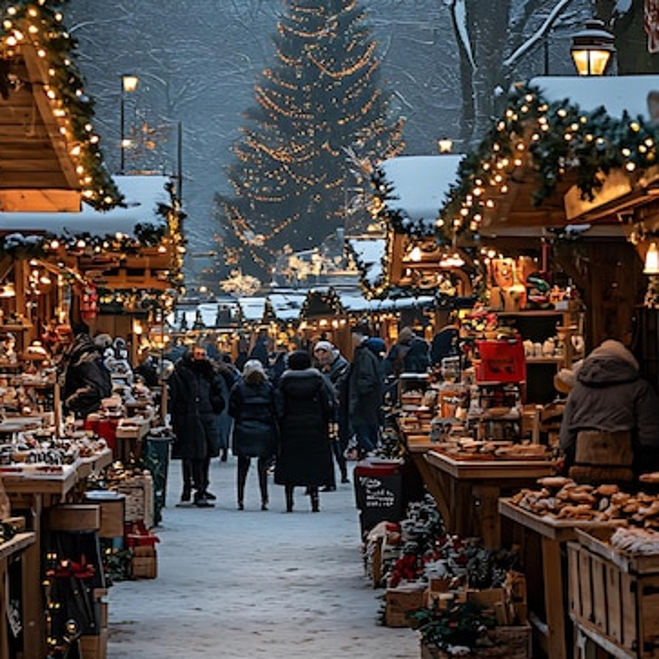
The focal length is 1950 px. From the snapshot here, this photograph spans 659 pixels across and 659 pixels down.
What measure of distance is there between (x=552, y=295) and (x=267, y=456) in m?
9.43

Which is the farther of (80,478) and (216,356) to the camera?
(216,356)

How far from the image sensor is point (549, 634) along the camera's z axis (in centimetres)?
1102

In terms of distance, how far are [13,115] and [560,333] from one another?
5.98 meters

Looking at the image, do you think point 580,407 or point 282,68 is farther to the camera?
point 282,68

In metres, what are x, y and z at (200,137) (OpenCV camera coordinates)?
(-4.73, -7.07, 71.43)

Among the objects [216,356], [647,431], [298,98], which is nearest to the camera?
[647,431]

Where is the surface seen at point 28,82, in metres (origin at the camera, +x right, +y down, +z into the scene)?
(-1.28, -1.05, 8.26)

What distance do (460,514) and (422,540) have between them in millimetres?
1316

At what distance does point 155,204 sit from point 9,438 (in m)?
4.78

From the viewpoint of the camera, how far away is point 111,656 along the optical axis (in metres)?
11.7

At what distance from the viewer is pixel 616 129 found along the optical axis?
8417mm

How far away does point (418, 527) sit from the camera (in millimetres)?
14276

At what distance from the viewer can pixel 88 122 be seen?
9.14 metres

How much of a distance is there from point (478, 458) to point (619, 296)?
1.45 m

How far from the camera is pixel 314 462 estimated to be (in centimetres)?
2226

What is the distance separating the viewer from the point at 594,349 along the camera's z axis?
12.7 meters

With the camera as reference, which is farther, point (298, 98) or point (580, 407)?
point (298, 98)

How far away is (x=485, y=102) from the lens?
3029cm

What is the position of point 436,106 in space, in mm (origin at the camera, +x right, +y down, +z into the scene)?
(3375, -7046, 61694)

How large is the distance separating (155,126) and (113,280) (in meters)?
36.0

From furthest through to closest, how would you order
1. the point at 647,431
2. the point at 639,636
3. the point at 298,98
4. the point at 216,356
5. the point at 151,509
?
the point at 298,98 > the point at 216,356 > the point at 151,509 > the point at 647,431 > the point at 639,636

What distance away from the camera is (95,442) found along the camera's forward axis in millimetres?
14147
